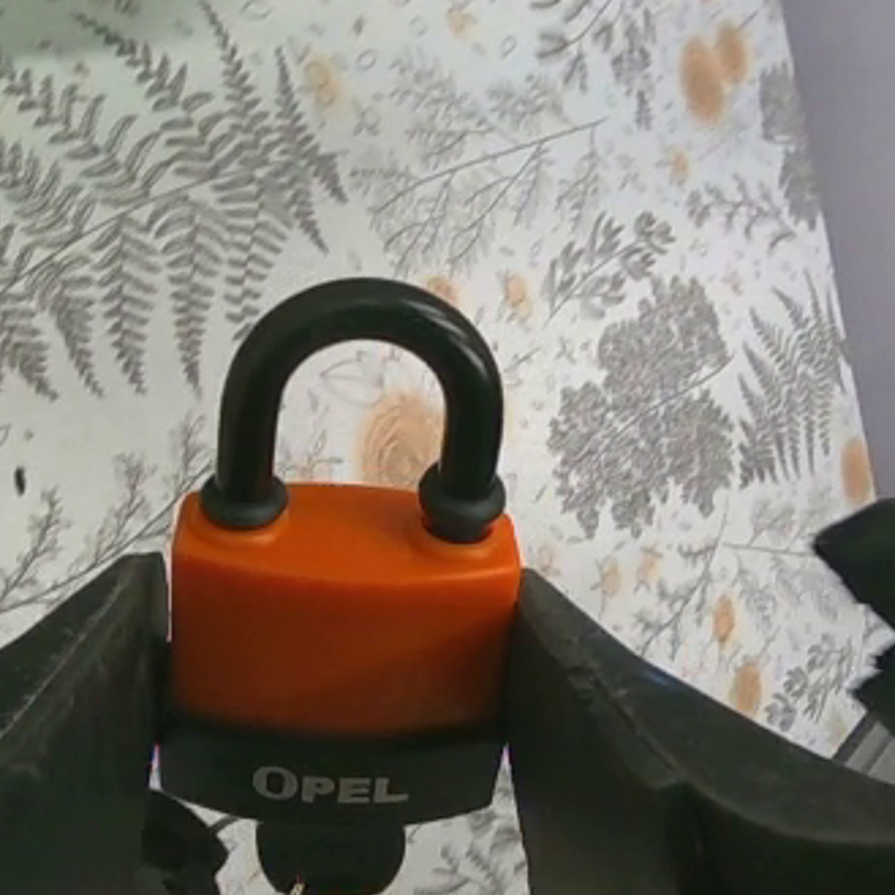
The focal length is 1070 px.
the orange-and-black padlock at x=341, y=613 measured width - 4.0 centimetres
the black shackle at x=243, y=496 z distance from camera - 12.4 centimetres
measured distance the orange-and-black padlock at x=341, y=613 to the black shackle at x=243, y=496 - 1.8 centimetres
